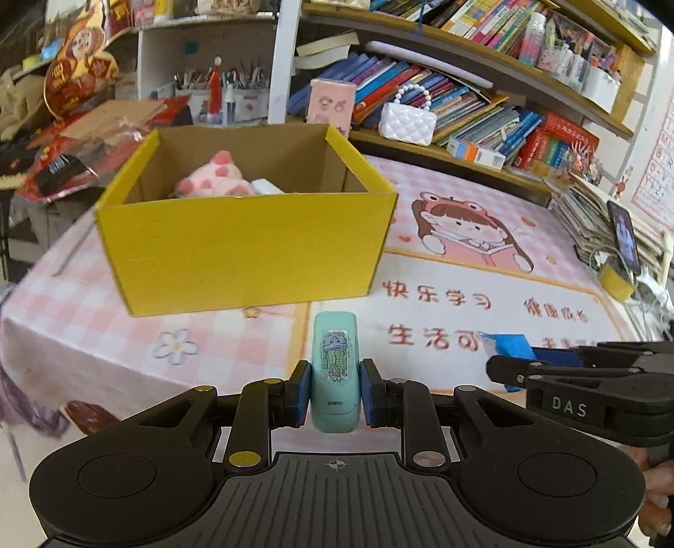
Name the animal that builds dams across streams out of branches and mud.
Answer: The beaver
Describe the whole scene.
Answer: A black gripper holds a mint-green object in front of a table with a pink checked, cartoon-printed cover. An open yellow box with a pink spotted plush inside sits on the table. Behind it are shelves crowded with books, pens and a small white handbag, and a phone stands among the clutter on the right.
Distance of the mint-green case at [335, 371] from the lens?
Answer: around 127mm
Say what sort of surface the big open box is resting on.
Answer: A table with a pink checked cover
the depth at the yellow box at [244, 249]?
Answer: around 240mm
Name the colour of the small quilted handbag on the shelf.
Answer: White
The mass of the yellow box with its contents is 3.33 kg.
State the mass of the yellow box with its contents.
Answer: The yellow box with its contents has a mass of 3.33 kg.
